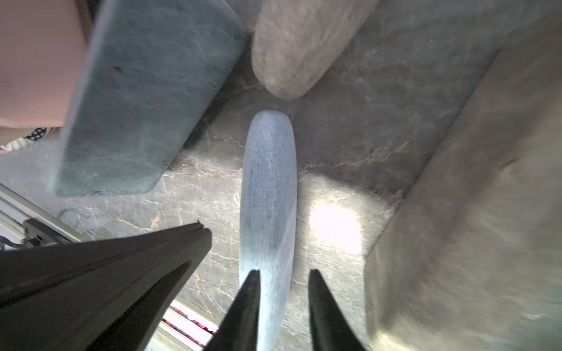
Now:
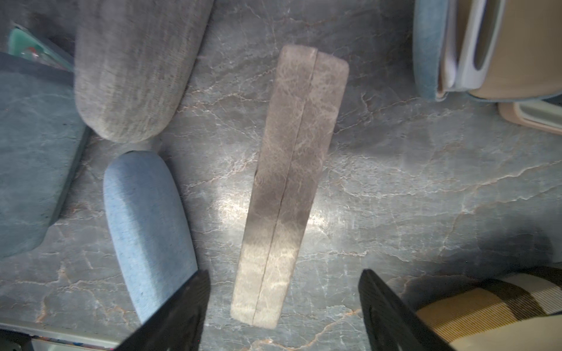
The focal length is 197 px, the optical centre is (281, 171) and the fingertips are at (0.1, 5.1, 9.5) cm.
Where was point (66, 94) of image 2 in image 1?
[228, 31]
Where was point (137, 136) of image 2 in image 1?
[294, 90]
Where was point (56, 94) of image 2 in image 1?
[222, 29]
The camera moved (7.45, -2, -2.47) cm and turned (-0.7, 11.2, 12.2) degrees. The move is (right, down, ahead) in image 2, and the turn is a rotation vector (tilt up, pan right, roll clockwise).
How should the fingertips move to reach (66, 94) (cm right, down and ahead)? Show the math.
In image 1: (228, 31)
Lens distortion: small
Without the rotation = (228, 31) rotated by (0.7, -11.2, -12.2) degrees = (150, 34)
Shift in x = 150 - 66 = 84 px
Pixels from centre = 150 - 281 = -131 px
Depth = (focal length · move right - pixels from centre · move ahead) / shift = (197 · 7.45 - (-131) · (-2.47)) / 84 = (1467.65 - 323.57) / 84 = 1144.08 / 84 = 13.6 cm
Right of the camera ≈ -14.9 cm
Down from the camera ≈ -5.0 cm
Offset = (right, down, depth) - fingertips = (-14.9, -5.0, 13.6) - (0.1, 5.1, 9.5) = (-15.0, -10.1, 4.1) cm
Would the fingertips close on that exact spot? no
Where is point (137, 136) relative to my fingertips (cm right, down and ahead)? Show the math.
In image 1: (294, 90)
Lens distortion: small
Without the rotation = (294, 90) rotated by (0.7, -11.2, -12.2) degrees = (237, 89)
Shift in x = 237 - 137 = 100 px
Pixels from centre = 237 - 281 = -44 px
Depth = (focal length · move right - pixels from centre · move ahead) / shift = (197 · 7.45 - (-44) · (-2.47)) / 100 = (1467.65 - 108.68) / 100 = 1358.97 / 100 = 13.6 cm
Right of the camera ≈ -10.0 cm
Down from the camera ≈ -2.2 cm
Offset = (right, down, depth) - fingertips = (-10.0, -2.2, 13.6) - (0.1, 5.1, 9.5) = (-10.1, -7.3, 4.1) cm
Would the fingertips close on that exact spot? no
